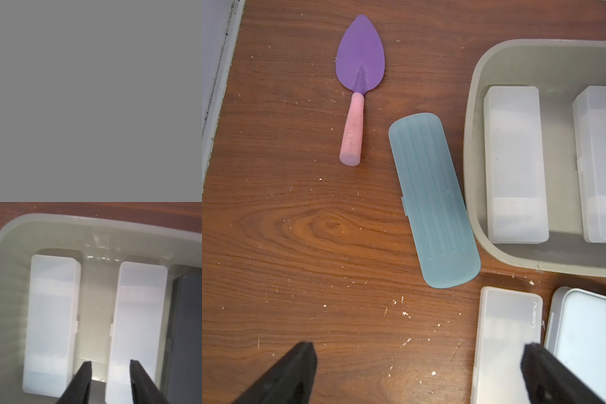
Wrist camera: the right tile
### Distance from camera to the teal case at (433, 200): does it exceed 58 centimetres?
No.

### Compute the depth of the trowel at (360, 69) in camera coordinates.
About 35.8 centimetres.

### Where along the depth axis is the spot at (348, 251), counting from the camera?
About 30.9 centimetres.

### Say the depth of the spot at (341, 114).
About 35.2 centimetres.

### I'm checking: the spot at (340, 211) further than 50 centimetres from the camera?
No.

### how far is the spot at (252, 296) from the trowel at (360, 69) in real life
About 33.5 centimetres.

